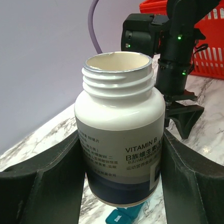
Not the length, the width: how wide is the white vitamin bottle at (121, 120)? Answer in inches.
2 inches.

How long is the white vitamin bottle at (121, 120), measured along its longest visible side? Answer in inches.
4 inches.

